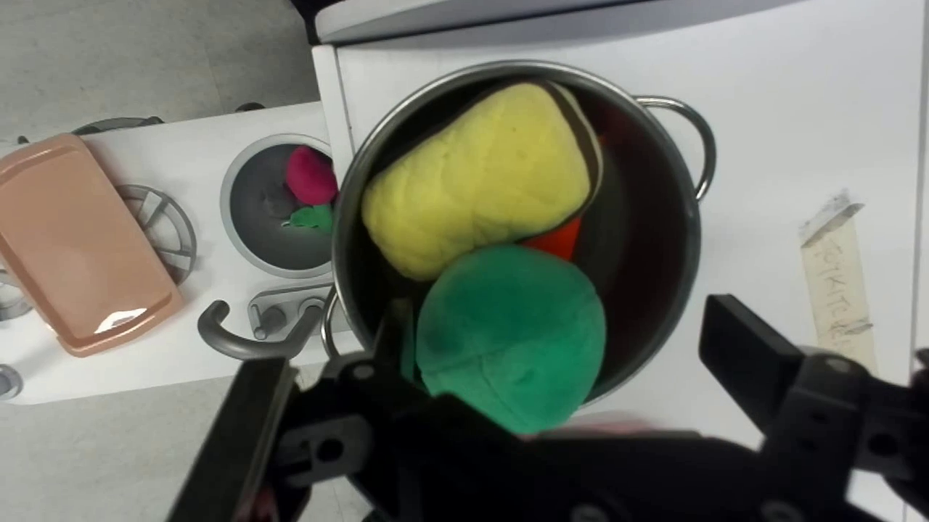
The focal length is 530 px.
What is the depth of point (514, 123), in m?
0.159
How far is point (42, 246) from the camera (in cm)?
56.8
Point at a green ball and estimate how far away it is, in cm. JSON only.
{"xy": [512, 333], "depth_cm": 15.0}
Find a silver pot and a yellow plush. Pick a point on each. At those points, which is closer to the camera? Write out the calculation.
Silver pot: at (656, 238), depth ≈ 19.8 cm
Yellow plush: at (479, 180), depth ≈ 16.8 cm
Compare the depths: 16.8 < 19.8
Closer to the camera: yellow plush
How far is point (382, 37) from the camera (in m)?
0.212
